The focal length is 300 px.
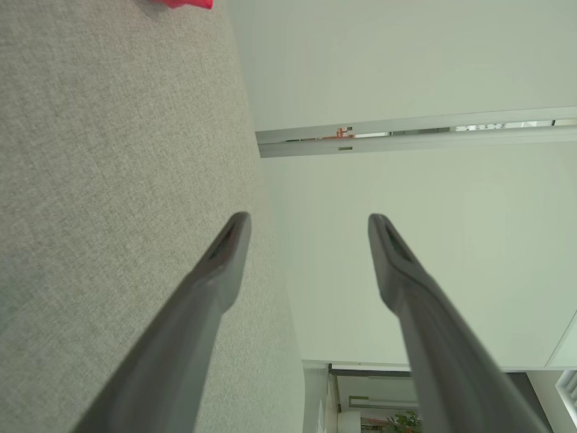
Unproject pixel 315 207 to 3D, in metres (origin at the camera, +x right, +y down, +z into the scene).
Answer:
(0.079, -0.026, 0.829)

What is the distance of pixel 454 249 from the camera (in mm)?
820

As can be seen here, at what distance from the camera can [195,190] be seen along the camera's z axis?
0.23m

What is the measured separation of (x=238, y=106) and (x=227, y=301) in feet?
0.87

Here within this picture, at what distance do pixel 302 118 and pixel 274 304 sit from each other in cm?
45.9

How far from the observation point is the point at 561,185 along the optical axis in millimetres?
662

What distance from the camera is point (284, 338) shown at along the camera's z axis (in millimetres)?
469

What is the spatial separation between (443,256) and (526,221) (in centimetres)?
22.6

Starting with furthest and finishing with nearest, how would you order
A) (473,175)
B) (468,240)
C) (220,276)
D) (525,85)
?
(468,240) > (473,175) > (525,85) > (220,276)

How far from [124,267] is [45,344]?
48mm

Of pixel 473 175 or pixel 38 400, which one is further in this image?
pixel 473 175

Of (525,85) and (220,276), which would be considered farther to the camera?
(525,85)

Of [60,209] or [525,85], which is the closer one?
[60,209]

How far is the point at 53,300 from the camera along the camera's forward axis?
0.425 feet

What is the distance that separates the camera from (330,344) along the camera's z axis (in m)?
1.17

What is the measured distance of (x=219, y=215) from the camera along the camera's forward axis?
0.26 m

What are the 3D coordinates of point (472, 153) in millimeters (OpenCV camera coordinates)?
(436, -149, 668)

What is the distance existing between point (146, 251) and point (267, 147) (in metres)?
0.61

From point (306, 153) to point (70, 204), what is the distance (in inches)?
25.57

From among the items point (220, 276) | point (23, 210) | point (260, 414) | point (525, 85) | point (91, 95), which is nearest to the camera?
point (220, 276)

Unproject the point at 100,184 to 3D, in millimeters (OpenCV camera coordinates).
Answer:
(-94, -16, 149)

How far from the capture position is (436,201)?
0.75 meters

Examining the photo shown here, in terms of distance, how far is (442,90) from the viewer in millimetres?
609
